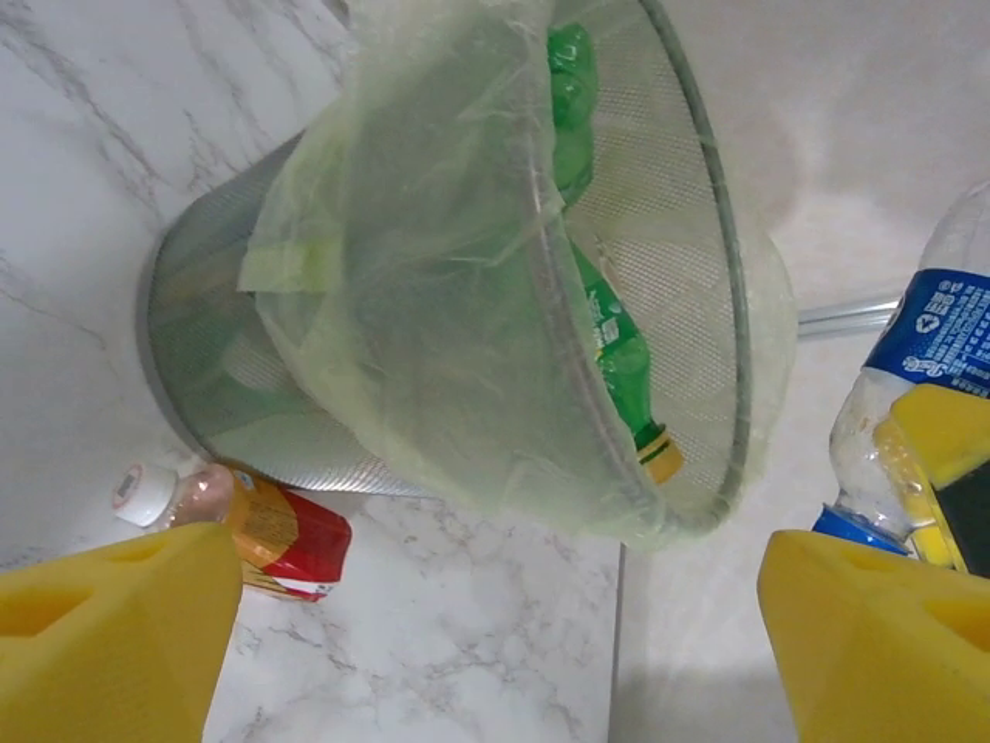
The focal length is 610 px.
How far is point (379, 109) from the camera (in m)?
0.19
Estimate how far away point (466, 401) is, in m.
0.20
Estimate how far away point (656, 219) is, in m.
0.39
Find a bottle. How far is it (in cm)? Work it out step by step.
Location: (294, 542)
Edges: (128, 470), (340, 572)
Span in the image = sqrt((340 - 128)^2 + (572 - 470)^2) = 235 px
Actual span ≈ 13.3 cm
Depth = focal length * actual span / span in the image = 610 * 13.3 / 235 = 34.5 cm
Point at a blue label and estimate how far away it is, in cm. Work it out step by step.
Location: (936, 339)
Edges: (927, 380), (950, 270)
Span in the image = sqrt((950 - 927)^2 + (380 - 270)^2) = 112 px
Actual span ≈ 4.0 cm
Depth = focal length * actual span / span in the image = 610 * 4.0 / 112 = 21.8 cm
